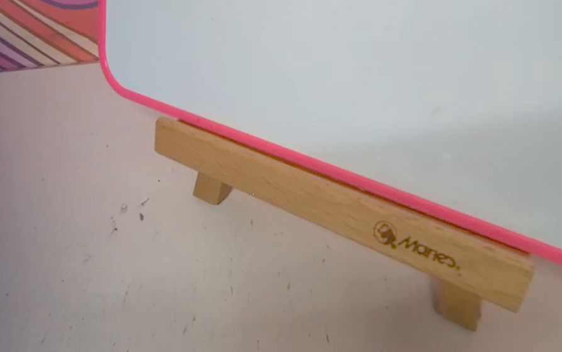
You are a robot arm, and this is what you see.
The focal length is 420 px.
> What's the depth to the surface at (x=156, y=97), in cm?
Depth: 24.7 centimetres.
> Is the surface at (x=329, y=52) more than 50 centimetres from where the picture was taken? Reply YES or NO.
NO
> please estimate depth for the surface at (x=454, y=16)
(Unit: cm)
I'd say 15.9 centimetres.
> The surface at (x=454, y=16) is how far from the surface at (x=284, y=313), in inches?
5.8 inches
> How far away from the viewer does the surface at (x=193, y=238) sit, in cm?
Roughly 24.6 centimetres from the viewpoint.
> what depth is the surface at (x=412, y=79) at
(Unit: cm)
Depth: 17.3 centimetres.
